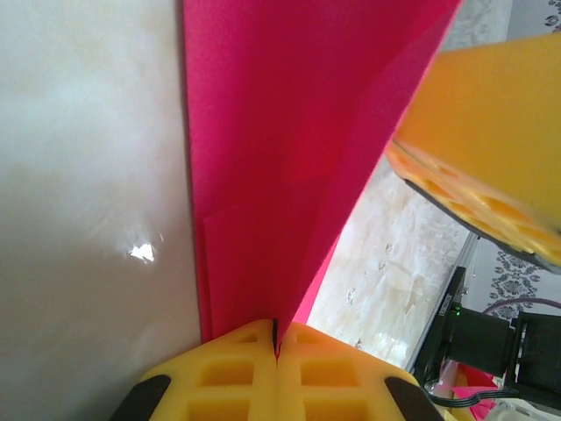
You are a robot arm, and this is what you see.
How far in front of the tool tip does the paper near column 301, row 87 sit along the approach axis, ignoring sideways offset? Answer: roughly 0.008 m
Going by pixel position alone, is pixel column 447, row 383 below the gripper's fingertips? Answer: yes
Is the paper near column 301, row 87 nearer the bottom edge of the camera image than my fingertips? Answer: no
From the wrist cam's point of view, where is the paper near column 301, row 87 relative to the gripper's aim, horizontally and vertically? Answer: right 0.005 m, up 0.064 m
